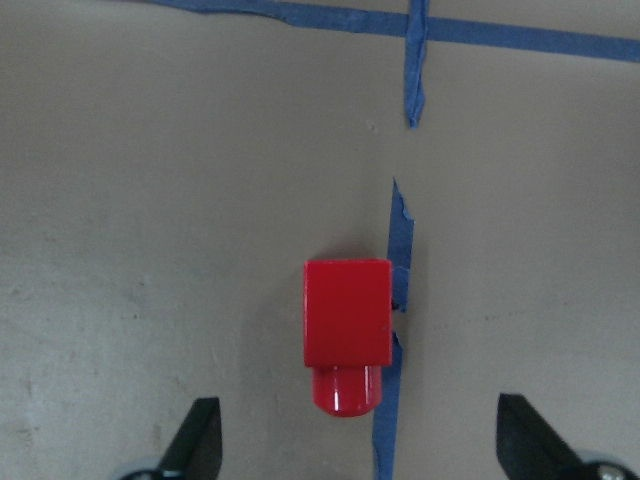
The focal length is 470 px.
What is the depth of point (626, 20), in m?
0.198
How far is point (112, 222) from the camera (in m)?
0.194
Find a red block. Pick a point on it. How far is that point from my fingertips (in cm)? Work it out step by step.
Where the fingertips would meet: at (356, 407), depth ≈ 16.0 cm
Red block: at (347, 292), depth ≈ 16.4 cm
Ahead = object depth - fingertip depth = 16.4 - 16.0 = 0.4 cm
Right of the fingertips ≈ -0.3 cm
Down from the fingertips ≈ -3.9 cm
Total distance = √(ahead² + right² + down²) = √(0.4² + (-0.3)² + (-3.9)²) = 3.9 cm
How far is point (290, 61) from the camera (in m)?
0.196
